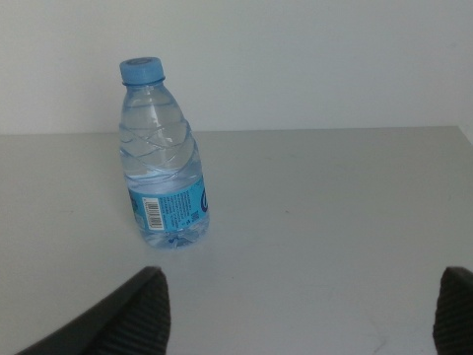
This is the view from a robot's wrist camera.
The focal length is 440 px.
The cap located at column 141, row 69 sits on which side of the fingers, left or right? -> left
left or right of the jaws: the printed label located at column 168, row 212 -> left
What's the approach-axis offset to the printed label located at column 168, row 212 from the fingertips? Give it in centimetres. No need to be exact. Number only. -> 25
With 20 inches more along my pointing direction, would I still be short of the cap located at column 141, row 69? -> Nope
